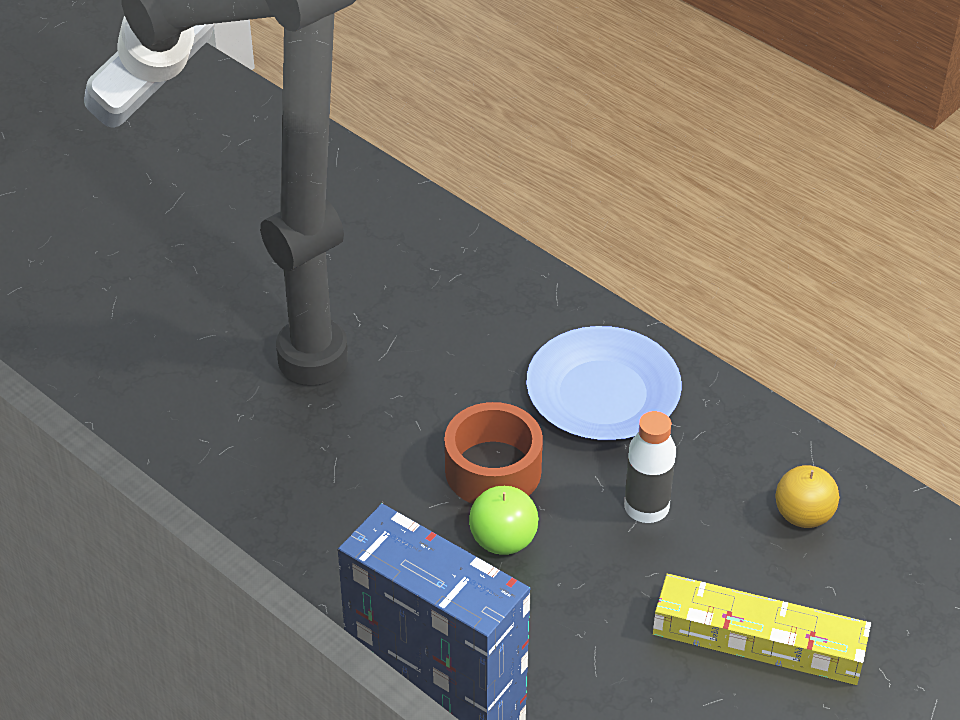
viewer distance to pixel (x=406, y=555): 158 cm
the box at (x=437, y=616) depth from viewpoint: 156 cm
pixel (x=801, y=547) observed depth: 186 cm
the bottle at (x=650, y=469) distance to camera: 182 cm
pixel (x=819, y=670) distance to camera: 175 cm
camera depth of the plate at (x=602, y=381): 201 cm
